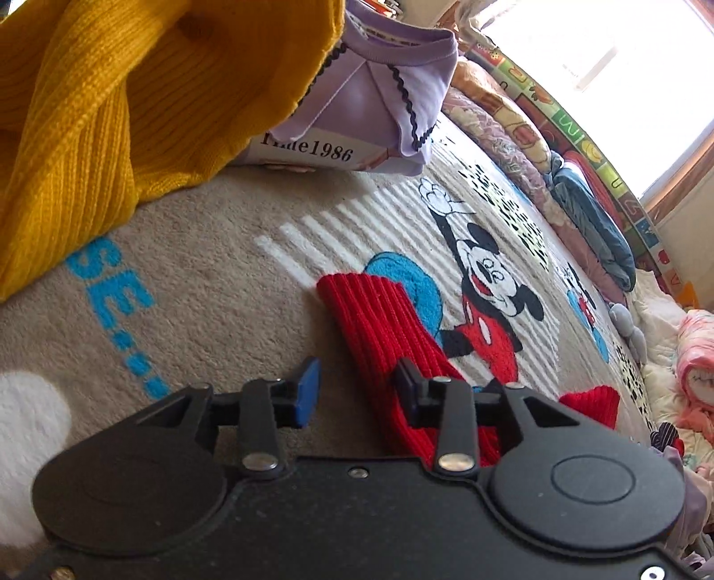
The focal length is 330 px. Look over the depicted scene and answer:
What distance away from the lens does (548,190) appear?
103.7 centimetres

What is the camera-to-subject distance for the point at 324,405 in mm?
154

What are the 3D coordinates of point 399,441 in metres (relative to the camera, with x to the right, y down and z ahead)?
(0.019, 0.073, 0.144)

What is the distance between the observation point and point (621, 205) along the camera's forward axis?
122.8 centimetres

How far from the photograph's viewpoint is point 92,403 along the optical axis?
91mm

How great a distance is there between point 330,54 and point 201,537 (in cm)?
28.9

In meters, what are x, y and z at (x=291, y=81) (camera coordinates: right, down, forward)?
(-0.039, -0.120, 0.163)

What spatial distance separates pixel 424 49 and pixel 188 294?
0.295 meters

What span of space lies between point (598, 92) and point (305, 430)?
193.1 centimetres

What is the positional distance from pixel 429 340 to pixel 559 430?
4.98 inches

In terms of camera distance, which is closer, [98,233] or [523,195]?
[98,233]

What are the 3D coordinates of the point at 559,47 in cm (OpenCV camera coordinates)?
(101.9, -121.9, 111.2)

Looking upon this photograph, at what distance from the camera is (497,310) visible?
326 mm

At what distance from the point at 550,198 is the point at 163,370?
1.243 m

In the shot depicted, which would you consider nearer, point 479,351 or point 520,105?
point 479,351

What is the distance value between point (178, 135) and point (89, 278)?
0.106 m

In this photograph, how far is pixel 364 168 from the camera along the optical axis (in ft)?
0.914

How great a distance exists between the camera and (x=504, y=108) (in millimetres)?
1062

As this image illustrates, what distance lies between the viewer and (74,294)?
0.107m

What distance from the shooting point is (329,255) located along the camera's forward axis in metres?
0.223

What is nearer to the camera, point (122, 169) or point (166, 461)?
point (166, 461)

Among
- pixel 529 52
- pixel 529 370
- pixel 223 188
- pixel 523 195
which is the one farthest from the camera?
pixel 529 52

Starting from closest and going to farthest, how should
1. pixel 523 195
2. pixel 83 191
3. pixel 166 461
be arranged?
1. pixel 166 461
2. pixel 83 191
3. pixel 523 195
